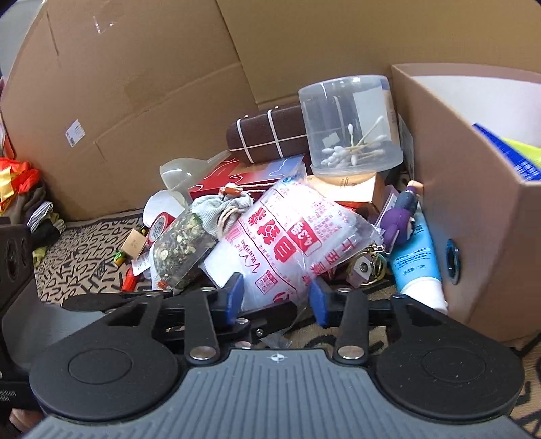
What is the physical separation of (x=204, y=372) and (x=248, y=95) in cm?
32.5

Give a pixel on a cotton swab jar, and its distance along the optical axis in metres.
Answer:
(351, 128), 0.204 metres

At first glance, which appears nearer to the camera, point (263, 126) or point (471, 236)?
point (471, 236)

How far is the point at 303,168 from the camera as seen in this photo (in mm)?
274

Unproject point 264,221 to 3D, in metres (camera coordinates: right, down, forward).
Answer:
(-0.009, 0.002, 0.173)

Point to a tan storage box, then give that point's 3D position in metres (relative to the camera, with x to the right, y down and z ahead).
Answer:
[473,202], at (0.082, -0.007, 0.082)

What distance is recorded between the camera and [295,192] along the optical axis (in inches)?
6.88

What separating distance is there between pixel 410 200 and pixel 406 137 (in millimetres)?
91

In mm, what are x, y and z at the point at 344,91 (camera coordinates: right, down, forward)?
(56, -108, 191)

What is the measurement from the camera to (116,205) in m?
0.50

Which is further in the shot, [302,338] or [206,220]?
[206,220]

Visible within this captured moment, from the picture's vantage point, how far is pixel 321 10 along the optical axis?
21.1 cm

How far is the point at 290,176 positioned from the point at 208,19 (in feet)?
0.78

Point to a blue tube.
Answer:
[419, 260]

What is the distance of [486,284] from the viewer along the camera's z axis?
7.1cm

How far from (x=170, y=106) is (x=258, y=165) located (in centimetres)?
17.2

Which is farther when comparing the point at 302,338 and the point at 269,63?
the point at 269,63

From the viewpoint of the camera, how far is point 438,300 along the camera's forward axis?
0.12 m

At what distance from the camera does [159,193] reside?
16.75 inches

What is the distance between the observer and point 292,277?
155mm
